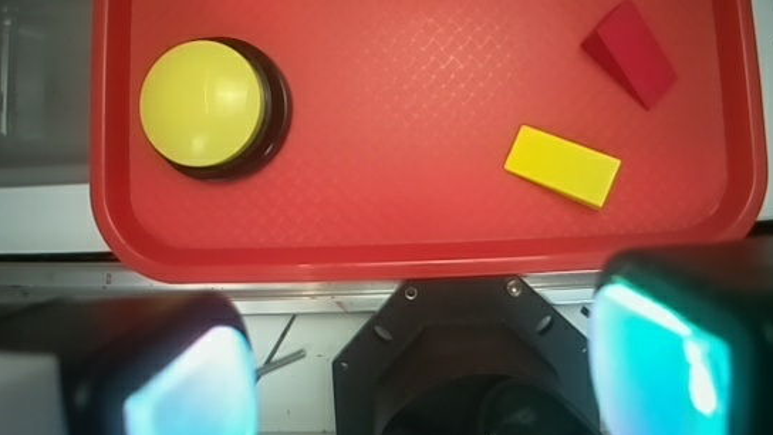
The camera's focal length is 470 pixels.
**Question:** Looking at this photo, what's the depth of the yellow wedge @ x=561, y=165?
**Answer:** About 276 mm

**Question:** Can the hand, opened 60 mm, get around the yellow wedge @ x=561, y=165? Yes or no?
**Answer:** Yes

